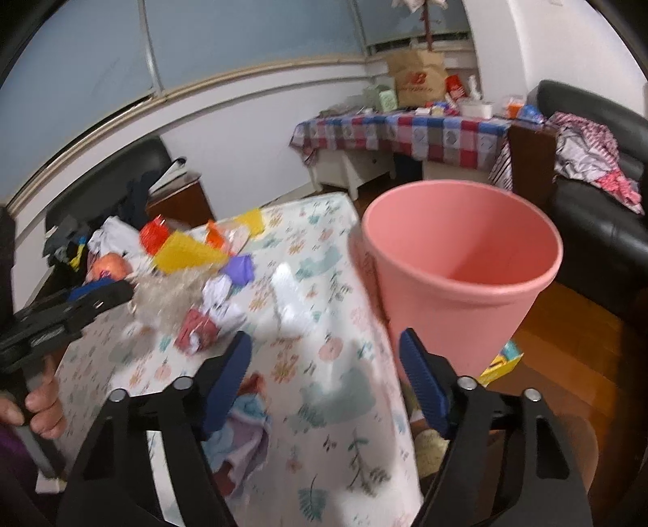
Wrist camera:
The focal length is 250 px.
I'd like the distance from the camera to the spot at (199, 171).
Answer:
1.247 meters
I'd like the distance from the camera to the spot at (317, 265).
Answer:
0.285 meters
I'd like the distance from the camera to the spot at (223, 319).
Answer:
0.209 meters
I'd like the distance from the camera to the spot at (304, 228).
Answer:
0.360 meters
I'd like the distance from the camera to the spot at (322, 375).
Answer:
0.174 meters
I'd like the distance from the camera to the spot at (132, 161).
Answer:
0.840 meters
